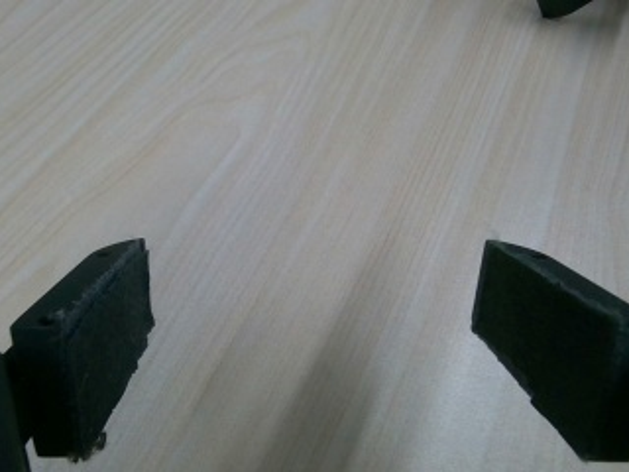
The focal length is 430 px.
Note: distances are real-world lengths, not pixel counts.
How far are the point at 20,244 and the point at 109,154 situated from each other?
48 millimetres

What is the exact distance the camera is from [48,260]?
0.142 metres

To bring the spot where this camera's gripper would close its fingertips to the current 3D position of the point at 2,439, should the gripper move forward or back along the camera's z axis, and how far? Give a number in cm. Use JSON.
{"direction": "back", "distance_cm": 6.9}

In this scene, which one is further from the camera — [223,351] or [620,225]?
[620,225]

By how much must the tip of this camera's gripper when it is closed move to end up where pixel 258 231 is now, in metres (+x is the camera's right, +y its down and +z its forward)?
(-0.020, -0.009, 0.042)

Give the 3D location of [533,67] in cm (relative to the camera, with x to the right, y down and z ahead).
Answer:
(10.4, -8.0, 21.3)

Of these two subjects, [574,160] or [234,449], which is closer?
[234,449]

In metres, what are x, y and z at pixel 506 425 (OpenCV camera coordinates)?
(0.058, 0.058, 0.136)

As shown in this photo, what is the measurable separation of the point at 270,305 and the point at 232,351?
19 mm

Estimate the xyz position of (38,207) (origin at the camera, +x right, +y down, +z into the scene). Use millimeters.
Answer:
(-104, -11, 151)

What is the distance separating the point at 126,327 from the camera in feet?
0.261

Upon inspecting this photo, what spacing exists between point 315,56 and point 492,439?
0.559 feet

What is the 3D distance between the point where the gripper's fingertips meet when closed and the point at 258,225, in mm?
49

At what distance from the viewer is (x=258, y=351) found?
137 millimetres

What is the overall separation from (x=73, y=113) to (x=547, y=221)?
197mm

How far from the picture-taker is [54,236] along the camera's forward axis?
0.479 ft

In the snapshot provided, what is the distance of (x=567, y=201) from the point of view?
0.177 m

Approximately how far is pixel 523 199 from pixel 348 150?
71 mm

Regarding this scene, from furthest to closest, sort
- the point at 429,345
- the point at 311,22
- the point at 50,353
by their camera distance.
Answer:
the point at 311,22
the point at 429,345
the point at 50,353

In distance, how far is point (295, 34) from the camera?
208 millimetres

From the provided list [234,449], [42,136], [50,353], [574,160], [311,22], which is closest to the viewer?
[50,353]

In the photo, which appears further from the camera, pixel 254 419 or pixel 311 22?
pixel 311 22

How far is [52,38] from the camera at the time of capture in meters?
0.192

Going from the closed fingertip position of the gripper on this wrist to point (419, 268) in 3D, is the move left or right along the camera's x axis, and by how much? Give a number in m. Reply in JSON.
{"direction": "right", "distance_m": 0.038}

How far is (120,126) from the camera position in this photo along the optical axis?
0.563ft

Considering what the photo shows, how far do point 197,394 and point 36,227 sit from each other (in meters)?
0.086

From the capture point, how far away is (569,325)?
0.074m
